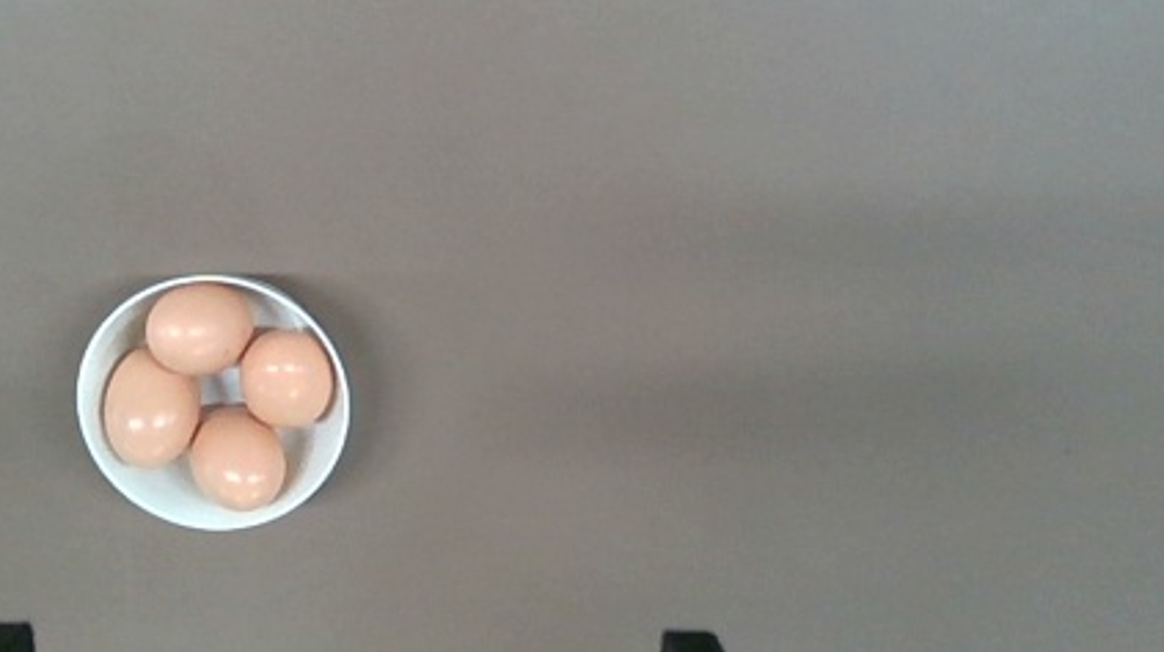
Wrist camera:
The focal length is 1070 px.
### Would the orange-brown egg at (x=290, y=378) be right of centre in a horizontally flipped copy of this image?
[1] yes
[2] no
[1]

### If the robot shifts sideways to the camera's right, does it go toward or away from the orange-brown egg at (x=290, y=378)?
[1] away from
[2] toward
[1]

